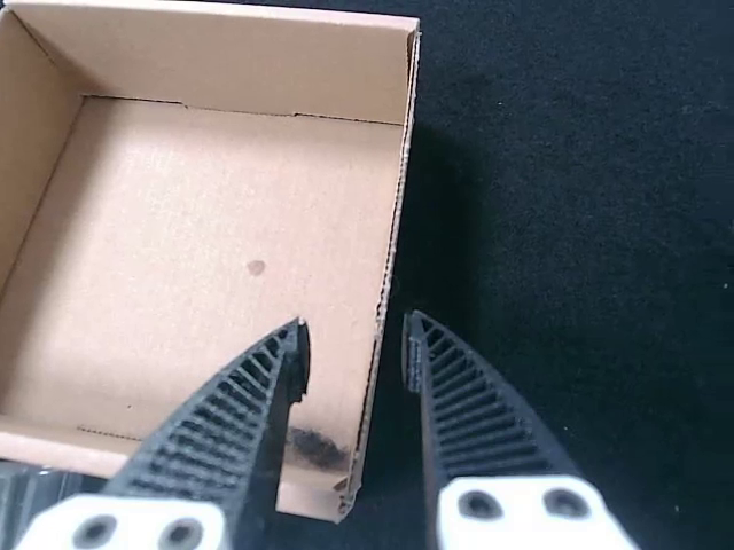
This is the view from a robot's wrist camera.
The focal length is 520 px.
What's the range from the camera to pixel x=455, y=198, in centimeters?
Its depth is about 21.2 cm.
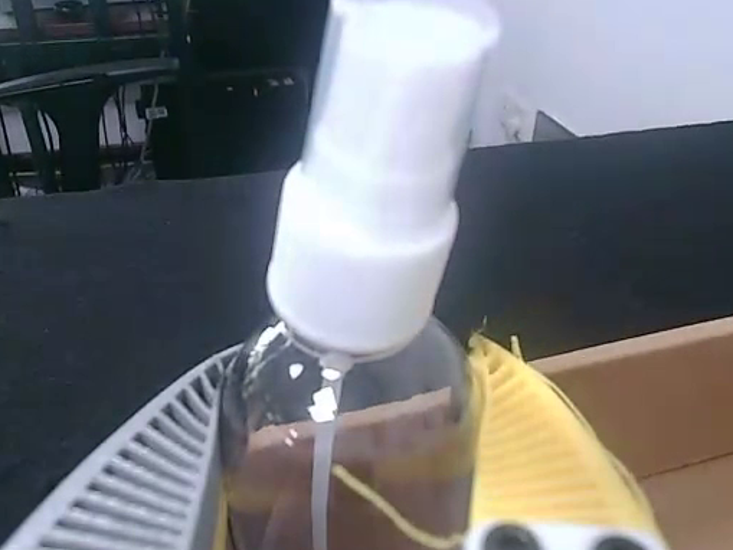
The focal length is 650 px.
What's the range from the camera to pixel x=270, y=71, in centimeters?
Its depth is about 141.3 cm.
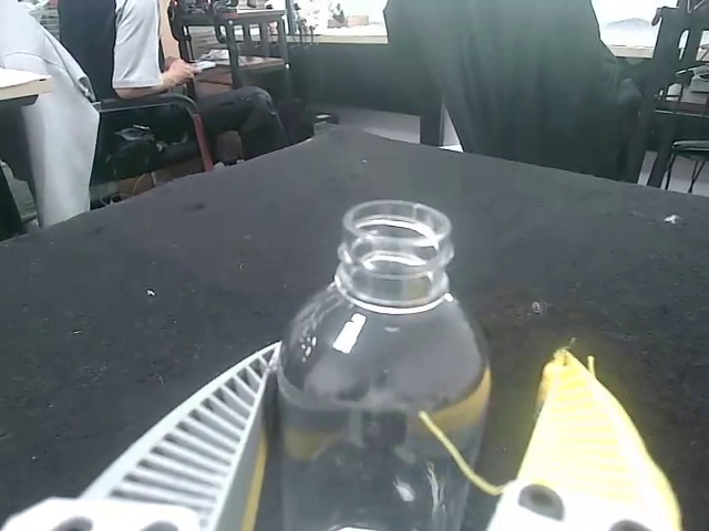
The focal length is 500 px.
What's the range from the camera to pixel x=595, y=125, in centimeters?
Its depth is about 78.9 cm.
